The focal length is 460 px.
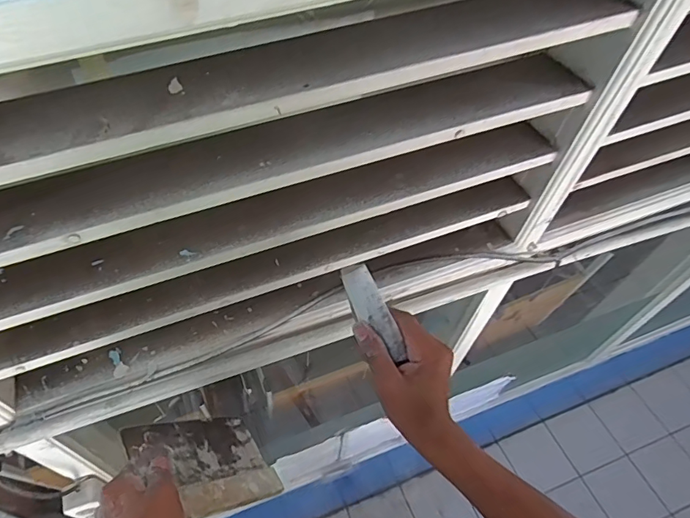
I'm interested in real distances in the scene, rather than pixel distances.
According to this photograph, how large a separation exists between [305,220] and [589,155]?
361 millimetres

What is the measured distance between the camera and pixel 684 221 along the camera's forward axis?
2.921ft

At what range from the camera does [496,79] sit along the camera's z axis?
533 mm

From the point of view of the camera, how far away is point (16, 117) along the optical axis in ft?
1.084

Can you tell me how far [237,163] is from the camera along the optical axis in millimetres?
439

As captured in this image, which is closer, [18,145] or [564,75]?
[18,145]

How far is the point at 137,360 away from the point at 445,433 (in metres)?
0.385

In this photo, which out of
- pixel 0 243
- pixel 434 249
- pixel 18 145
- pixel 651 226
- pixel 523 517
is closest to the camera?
pixel 18 145

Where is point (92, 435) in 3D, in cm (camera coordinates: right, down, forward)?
(-48.7, 33.9, 83.1)

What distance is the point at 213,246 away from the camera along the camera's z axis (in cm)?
48.5

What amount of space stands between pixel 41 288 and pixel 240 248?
20.7 cm

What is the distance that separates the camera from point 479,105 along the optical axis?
51.0cm

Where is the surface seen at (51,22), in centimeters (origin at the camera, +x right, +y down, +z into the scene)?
(-16.3, -13.1, 23.7)

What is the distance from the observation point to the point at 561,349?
5.897 ft

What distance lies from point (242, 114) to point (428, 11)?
9.45 inches

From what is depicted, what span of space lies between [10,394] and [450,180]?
602mm

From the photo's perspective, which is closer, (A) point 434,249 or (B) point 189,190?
(B) point 189,190

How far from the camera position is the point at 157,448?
476 millimetres

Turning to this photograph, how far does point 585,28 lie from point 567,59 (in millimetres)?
100

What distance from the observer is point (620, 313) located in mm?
1575

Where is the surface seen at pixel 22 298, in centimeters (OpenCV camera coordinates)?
(-32.5, 4.0, 42.8)

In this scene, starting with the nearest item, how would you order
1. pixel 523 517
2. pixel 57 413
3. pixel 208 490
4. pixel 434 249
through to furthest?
pixel 523 517 < pixel 208 490 < pixel 57 413 < pixel 434 249
